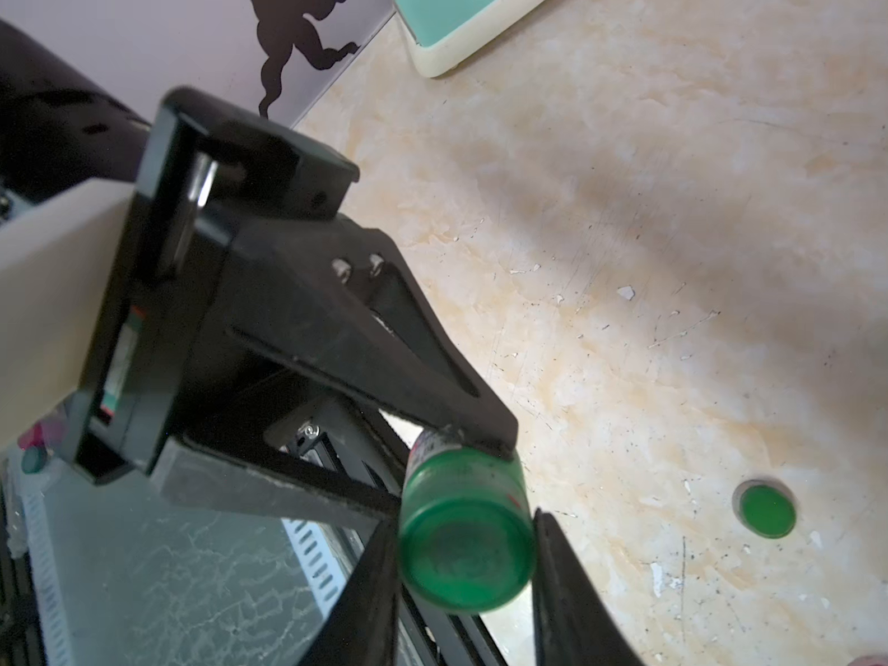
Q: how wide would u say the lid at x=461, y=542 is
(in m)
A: 0.032
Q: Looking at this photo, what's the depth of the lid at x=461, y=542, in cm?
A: 8.6
